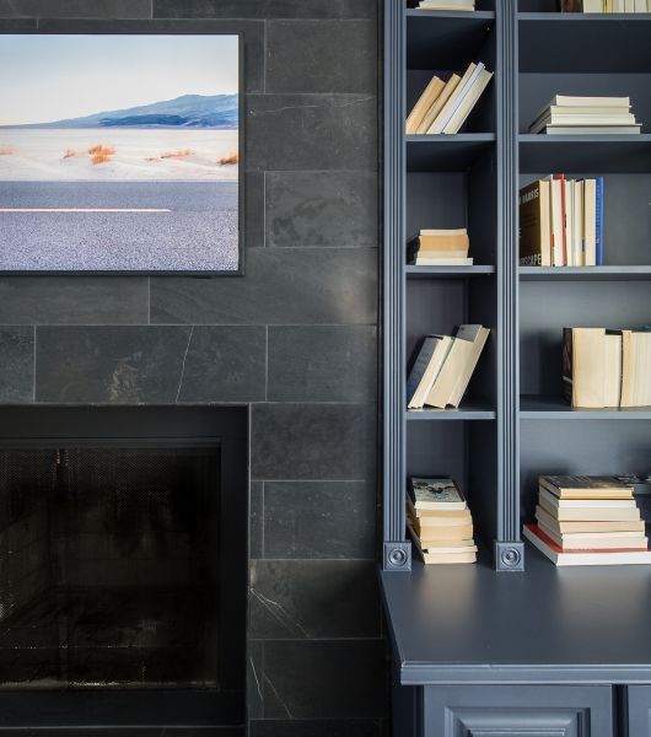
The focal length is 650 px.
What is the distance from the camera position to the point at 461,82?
67.9 inches

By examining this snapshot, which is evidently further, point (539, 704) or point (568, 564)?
point (568, 564)

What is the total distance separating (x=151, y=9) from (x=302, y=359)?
1.06 meters

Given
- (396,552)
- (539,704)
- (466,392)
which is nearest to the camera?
(539,704)

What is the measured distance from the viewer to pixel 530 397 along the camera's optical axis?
1976mm

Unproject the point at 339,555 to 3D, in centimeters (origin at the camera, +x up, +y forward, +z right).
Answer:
(-53, 182, 4)

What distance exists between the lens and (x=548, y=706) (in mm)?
1277

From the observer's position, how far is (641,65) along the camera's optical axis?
1922 millimetres

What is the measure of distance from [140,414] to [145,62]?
98cm

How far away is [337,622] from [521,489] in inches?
26.9

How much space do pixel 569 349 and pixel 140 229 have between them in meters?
1.24

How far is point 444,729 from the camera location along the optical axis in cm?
128

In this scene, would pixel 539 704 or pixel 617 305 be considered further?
pixel 617 305

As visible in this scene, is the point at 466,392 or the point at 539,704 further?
the point at 466,392

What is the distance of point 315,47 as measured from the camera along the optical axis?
1.79 metres

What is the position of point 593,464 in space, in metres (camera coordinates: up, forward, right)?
(-0.30, 1.99, 0.83)

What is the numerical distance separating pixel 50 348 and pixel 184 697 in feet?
3.75

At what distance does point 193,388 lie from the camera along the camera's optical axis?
1.80 meters

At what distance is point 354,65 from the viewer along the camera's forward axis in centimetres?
179

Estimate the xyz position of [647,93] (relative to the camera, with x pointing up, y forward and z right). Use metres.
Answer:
(0.84, 1.98, 0.98)

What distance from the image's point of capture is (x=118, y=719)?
1.98 metres

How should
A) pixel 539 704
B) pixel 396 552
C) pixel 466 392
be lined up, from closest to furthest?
pixel 539 704 < pixel 396 552 < pixel 466 392

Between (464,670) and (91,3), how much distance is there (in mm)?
1912
